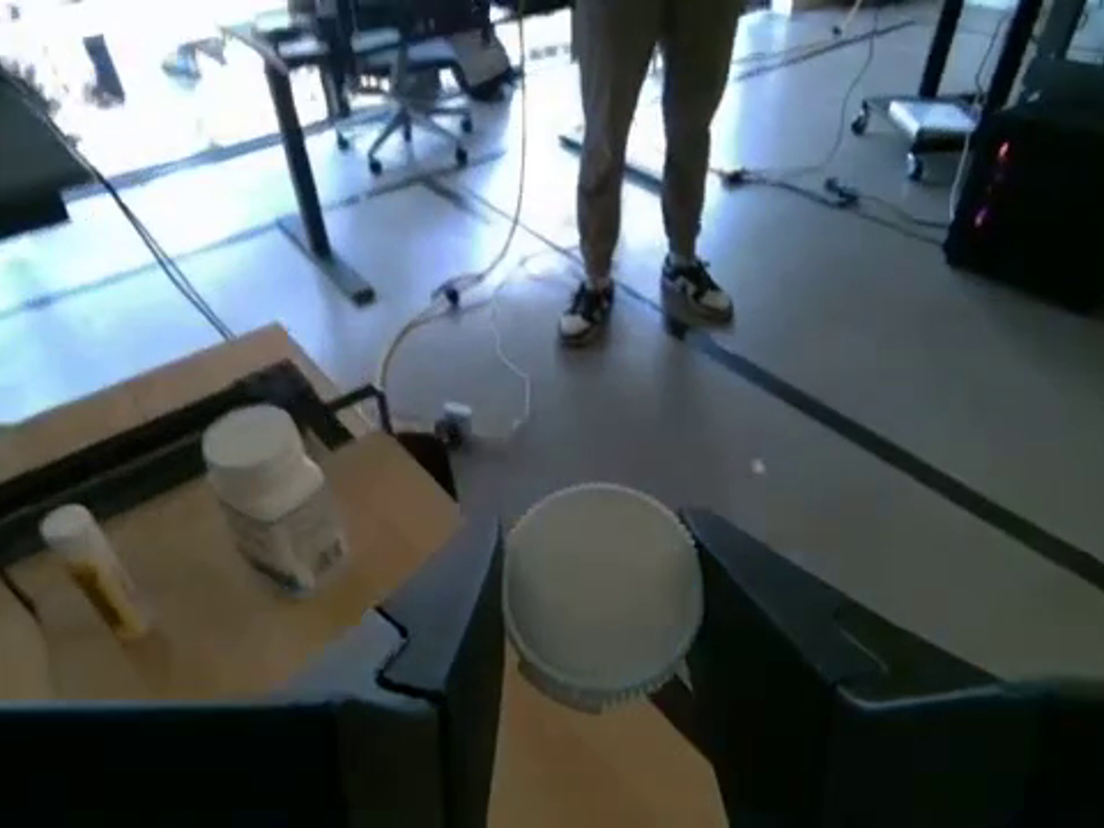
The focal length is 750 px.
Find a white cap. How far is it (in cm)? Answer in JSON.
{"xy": [603, 576], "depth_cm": 9.3}
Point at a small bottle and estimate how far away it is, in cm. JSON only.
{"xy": [77, 539], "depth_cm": 29.7}
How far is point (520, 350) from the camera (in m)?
2.117
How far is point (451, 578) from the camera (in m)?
0.081
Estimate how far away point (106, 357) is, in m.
2.210
